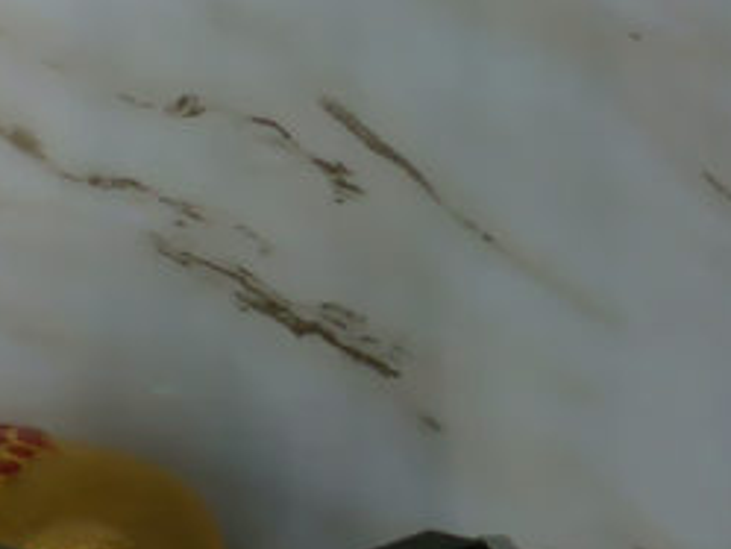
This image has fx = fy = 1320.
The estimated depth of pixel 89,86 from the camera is 415 mm.
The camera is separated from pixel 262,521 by 431 mm.
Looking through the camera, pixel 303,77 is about 423 mm away.
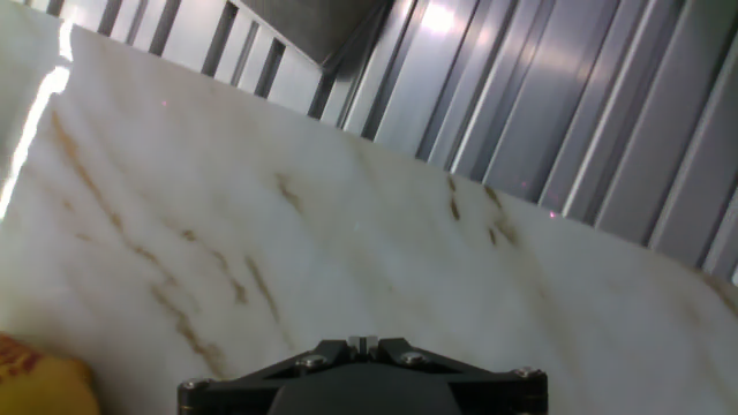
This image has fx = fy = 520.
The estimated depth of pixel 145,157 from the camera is 368 mm.
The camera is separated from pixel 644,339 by 350 mm.
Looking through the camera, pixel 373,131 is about 359 mm away.
